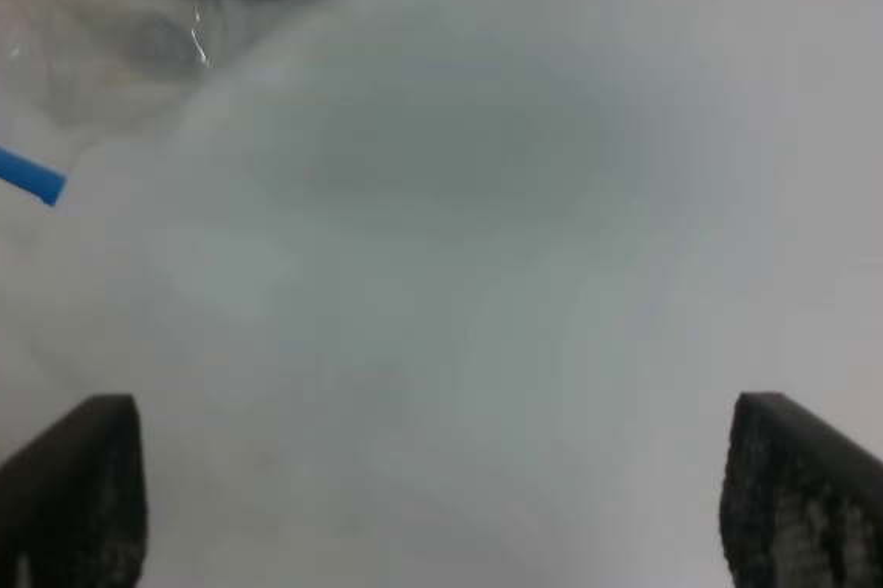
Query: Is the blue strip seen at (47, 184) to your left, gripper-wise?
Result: yes
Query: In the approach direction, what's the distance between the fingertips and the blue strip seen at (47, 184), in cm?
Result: 18.5
